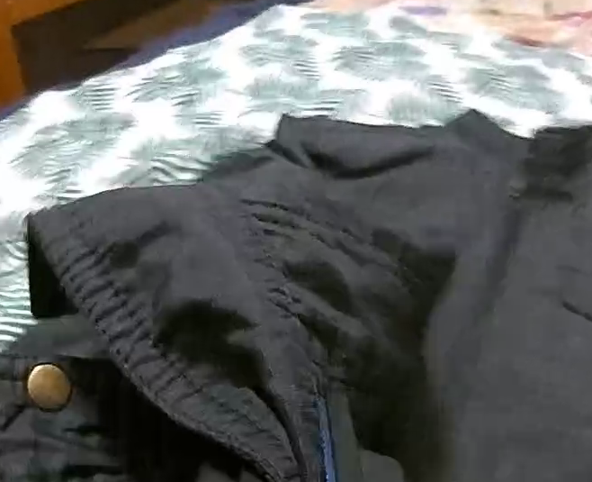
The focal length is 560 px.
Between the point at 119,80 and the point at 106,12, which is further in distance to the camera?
the point at 106,12

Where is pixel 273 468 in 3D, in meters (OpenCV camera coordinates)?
(-0.004, 0.039, 0.091)

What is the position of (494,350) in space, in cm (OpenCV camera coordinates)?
(12.0, 6.5, 31.7)

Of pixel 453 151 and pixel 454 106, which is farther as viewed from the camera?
pixel 454 106

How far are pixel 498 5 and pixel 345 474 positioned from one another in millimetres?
1349

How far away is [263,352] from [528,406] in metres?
0.226

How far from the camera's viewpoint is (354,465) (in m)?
0.086

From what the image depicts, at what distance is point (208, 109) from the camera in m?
0.662

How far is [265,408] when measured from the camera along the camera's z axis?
0.103 m

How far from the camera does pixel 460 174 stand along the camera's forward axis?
472 millimetres

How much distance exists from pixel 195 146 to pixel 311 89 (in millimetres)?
197

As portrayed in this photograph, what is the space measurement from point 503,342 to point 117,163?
424mm

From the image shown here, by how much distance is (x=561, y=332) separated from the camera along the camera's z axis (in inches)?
12.67

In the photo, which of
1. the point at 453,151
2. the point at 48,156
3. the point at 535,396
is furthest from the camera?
the point at 48,156

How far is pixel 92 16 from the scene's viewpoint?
4.697 ft

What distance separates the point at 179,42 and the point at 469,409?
2.864 feet

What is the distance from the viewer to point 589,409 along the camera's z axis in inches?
10.53

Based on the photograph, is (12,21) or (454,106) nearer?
(454,106)

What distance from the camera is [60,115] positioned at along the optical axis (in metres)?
0.696

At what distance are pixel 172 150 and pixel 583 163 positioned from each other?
412 millimetres

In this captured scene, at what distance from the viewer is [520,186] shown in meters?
0.454

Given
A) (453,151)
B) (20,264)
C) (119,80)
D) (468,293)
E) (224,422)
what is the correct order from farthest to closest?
(119,80) → (453,151) → (20,264) → (468,293) → (224,422)

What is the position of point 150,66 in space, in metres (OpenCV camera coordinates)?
(-0.231, -0.279, 0.834)
